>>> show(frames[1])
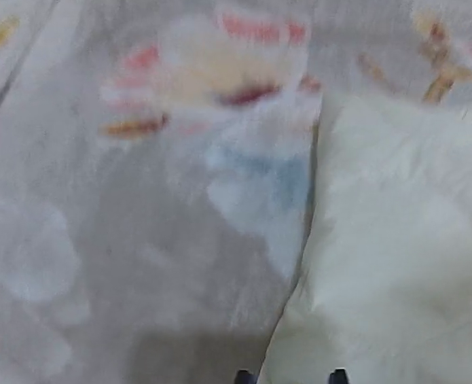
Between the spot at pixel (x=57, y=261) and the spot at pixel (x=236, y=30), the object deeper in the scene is the spot at pixel (x=236, y=30).
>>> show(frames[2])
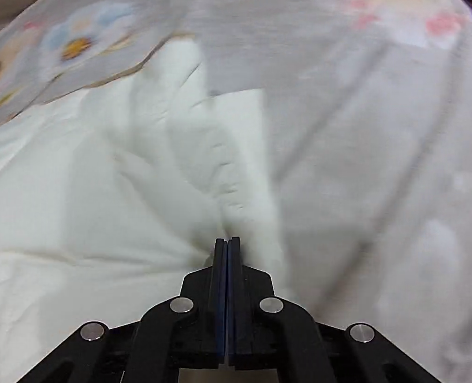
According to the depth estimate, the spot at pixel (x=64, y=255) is 15.3 centimeters from the camera.
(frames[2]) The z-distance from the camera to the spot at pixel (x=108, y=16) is 33.8 centimeters.
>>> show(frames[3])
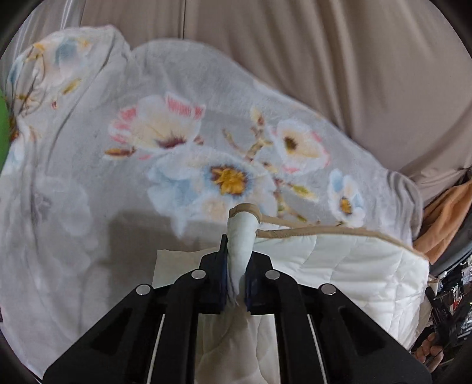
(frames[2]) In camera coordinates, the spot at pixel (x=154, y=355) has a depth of 5.7 centimeters.
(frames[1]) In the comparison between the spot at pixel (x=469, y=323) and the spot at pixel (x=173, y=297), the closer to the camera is the spot at pixel (x=469, y=323).
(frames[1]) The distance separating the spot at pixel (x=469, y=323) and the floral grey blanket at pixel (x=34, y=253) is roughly 24.7 centimeters.
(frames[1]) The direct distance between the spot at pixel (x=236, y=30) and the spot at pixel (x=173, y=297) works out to 27.0 centimeters.
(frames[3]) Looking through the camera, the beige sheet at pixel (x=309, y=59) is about 34.7 centimeters away.
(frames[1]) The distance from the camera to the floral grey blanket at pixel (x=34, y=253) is 24.5 centimeters.
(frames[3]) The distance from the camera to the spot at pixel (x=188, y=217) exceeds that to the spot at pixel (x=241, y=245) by 15.1 centimeters.
